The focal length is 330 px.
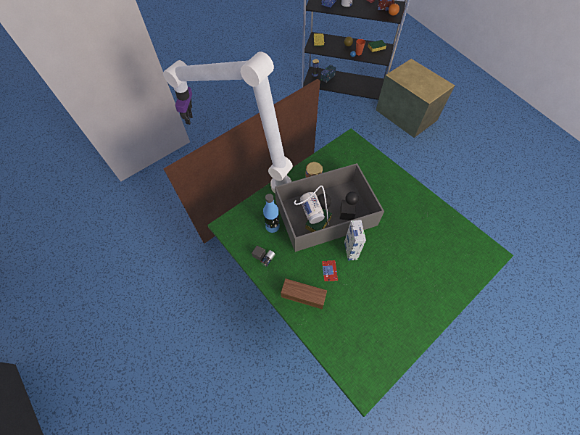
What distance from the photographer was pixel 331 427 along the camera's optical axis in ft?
5.207

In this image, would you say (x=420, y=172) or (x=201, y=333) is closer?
(x=201, y=333)

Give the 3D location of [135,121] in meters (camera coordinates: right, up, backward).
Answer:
(-0.954, 0.595, -2.067)

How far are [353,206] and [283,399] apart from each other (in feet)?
3.337

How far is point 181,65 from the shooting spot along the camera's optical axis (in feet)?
4.328

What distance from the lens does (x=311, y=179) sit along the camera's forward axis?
4.719ft

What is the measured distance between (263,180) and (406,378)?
4.353 ft

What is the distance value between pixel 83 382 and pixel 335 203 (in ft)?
5.096

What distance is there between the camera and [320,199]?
1.400 metres

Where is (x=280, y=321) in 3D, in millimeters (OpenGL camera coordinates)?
(-50, -572, -1833)

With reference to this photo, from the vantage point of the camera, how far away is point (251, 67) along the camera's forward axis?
100.9 centimetres

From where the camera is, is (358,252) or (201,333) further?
(201,333)

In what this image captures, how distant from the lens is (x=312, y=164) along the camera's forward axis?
4.833 feet

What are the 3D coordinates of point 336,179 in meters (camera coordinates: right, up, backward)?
(0.208, 0.172, -1.504)

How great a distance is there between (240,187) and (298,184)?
22.46 inches

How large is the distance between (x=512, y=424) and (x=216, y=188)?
1.850m

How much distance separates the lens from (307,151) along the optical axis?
2134 mm

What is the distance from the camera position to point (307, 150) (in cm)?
213.4

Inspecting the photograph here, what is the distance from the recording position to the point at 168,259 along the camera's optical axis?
2019 mm

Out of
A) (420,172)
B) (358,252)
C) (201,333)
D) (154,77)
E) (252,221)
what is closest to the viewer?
(358,252)

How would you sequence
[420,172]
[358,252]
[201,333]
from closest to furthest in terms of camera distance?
[358,252] → [201,333] → [420,172]

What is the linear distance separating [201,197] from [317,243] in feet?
2.302
